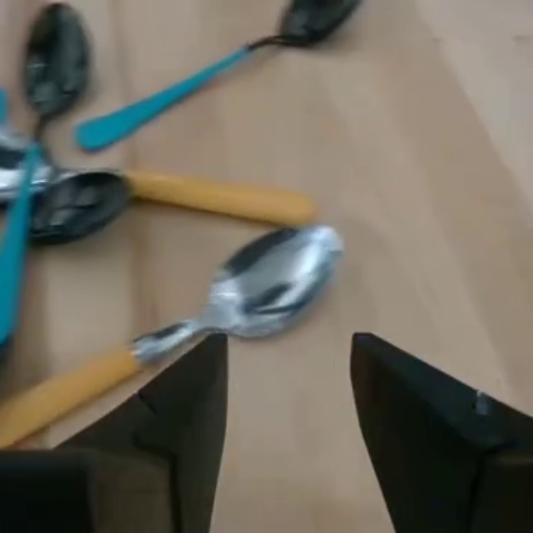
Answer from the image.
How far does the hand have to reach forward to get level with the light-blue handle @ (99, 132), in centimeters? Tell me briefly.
To be level with the light-blue handle @ (99, 132), the gripper must still advance 17.0 cm.
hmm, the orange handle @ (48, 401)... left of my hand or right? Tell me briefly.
Relative to the end effector, the orange handle @ (48, 401) falls on the left.
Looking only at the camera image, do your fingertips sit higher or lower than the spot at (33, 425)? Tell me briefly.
In the camera image, the fingertips appear higher than the spot at (33, 425).
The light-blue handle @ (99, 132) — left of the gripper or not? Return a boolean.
true
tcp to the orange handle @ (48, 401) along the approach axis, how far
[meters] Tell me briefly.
The approach-axis offset between the TCP and the orange handle @ (48, 401) is 0.062 m.
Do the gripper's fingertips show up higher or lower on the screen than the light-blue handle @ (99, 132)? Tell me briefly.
In the 2D image, the gripper's fingertips appear lower than the light-blue handle @ (99, 132).
